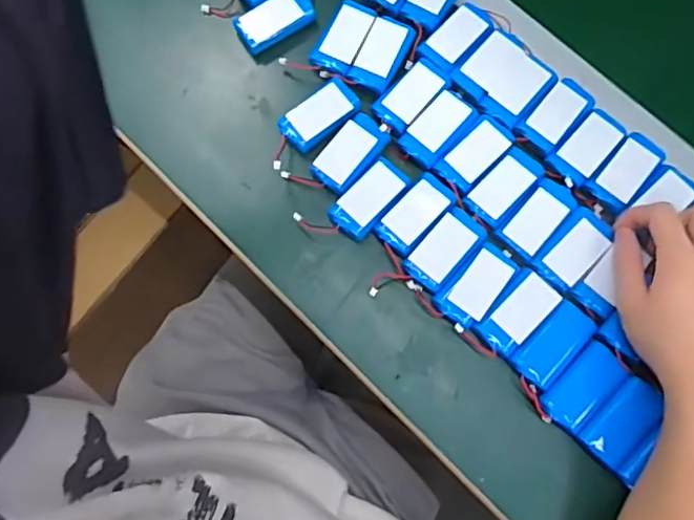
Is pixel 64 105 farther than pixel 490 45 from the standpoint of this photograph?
No

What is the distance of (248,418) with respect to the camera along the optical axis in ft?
1.975

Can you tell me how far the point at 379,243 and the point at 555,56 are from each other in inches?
9.19

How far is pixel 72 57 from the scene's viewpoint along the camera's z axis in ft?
0.767

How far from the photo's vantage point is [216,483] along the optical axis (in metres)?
0.327

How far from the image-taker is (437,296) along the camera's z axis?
468 millimetres

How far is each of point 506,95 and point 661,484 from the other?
315mm

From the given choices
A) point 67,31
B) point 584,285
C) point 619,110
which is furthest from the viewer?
point 619,110

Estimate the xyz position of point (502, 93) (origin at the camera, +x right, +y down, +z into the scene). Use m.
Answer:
(0.132, -0.141, 0.496)

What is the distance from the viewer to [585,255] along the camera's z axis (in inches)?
18.43

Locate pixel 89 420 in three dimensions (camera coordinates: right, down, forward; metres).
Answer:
(-0.121, 0.076, 0.280)

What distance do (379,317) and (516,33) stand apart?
280mm

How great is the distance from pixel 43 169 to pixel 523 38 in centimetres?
42.4

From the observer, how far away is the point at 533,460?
0.453m

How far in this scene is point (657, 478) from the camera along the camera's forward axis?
0.405 meters

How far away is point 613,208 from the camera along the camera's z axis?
18.79 inches

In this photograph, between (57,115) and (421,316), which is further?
(421,316)

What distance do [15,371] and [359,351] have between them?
27.0cm

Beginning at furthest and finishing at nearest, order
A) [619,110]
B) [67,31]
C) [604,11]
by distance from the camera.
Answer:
[604,11], [619,110], [67,31]

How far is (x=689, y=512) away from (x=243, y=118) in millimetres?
444

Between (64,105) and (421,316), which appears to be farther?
(421,316)

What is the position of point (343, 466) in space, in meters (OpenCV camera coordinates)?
(-0.003, 0.209, 0.604)

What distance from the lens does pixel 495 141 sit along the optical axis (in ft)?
1.598
